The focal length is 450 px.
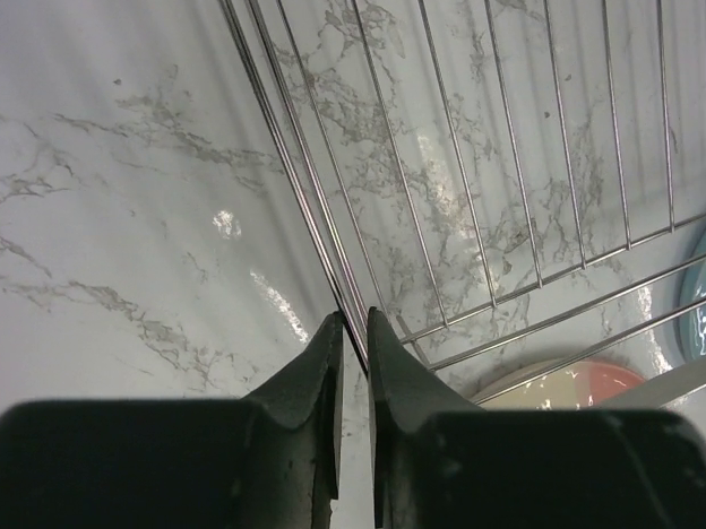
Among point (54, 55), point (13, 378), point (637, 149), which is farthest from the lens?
point (637, 149)

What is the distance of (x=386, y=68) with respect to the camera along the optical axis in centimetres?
22.7

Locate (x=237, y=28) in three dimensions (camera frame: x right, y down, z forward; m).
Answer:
(-0.055, -0.112, 0.210)

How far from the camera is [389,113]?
0.770 ft

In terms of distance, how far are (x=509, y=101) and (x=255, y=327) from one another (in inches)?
7.56

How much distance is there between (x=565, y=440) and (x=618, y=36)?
0.289 m

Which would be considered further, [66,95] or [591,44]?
[591,44]

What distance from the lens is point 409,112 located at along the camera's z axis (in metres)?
0.236

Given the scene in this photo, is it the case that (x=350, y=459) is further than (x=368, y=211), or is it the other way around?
(x=350, y=459)

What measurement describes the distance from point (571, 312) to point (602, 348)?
0.129 feet

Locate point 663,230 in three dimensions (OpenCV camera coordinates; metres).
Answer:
(0.205, -0.023, 0.286)

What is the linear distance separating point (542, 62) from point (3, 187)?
0.283 metres

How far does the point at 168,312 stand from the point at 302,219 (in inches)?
3.54

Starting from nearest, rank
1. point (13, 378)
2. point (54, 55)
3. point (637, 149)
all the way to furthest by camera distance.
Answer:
point (54, 55)
point (13, 378)
point (637, 149)

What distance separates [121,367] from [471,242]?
0.214 metres

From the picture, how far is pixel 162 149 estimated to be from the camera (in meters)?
0.220

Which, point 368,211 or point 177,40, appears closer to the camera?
point 177,40

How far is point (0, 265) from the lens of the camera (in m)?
0.222

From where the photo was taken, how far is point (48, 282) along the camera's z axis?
8.98 inches

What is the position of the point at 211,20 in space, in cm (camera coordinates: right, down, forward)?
(-6.7, -11.4, 20.7)

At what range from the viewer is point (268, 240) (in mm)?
243

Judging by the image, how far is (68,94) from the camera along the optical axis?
205 millimetres

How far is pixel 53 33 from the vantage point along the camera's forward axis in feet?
0.647
